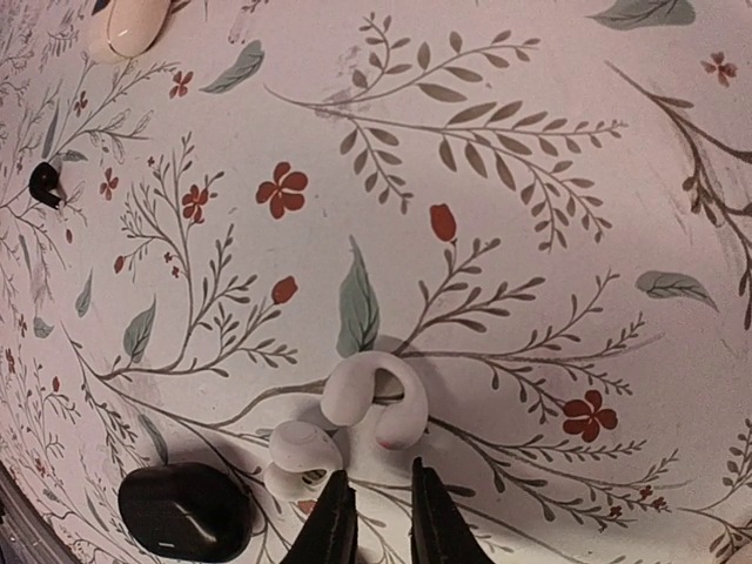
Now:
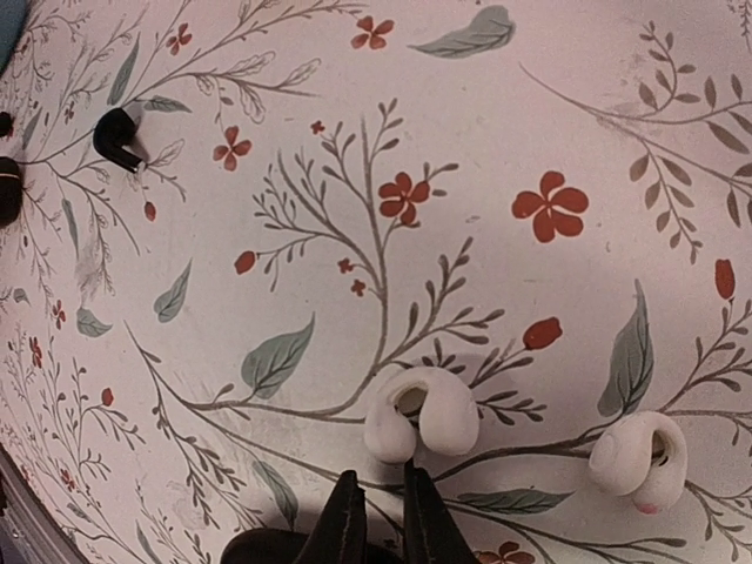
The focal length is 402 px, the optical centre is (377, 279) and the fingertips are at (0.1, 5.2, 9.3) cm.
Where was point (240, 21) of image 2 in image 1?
[113, 87]
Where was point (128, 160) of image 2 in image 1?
[53, 200]
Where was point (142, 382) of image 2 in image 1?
[74, 366]
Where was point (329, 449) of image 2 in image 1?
[174, 397]
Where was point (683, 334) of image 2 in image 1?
[404, 278]
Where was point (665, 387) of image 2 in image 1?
[395, 328]
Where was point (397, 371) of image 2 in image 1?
[202, 330]
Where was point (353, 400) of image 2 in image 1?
[181, 356]
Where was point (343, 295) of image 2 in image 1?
[168, 278]
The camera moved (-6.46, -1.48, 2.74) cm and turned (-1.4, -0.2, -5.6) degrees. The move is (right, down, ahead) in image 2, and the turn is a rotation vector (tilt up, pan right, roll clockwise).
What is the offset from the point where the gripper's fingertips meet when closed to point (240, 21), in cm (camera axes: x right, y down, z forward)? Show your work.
Same point in image 1: (113, 87)
Lens distortion: too large to triangulate
Depth ≈ 11.3 cm
Right of the camera ≈ -4.7 cm
Down from the camera ≈ -8.9 cm
Offset = (right, down, depth) - fingertips = (-4.7, -8.9, 11.3) - (0.1, 5.2, 9.3) = (-4.8, -14.1, 2.0) cm
If I closed now, would that point be between the fingertips? no
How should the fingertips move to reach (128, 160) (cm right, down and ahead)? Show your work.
Same point in image 1: (53, 200)
Lens distortion: too large to triangulate
Depth ≈ 12.3 cm
Right of the camera ≈ -9.1 cm
Down from the camera ≈ -4.3 cm
Offset = (right, down, depth) - fingertips = (-9.1, -4.3, 12.3) - (0.1, 5.2, 9.3) = (-9.2, -9.5, 3.0) cm
If I closed now, would that point be between the fingertips? no
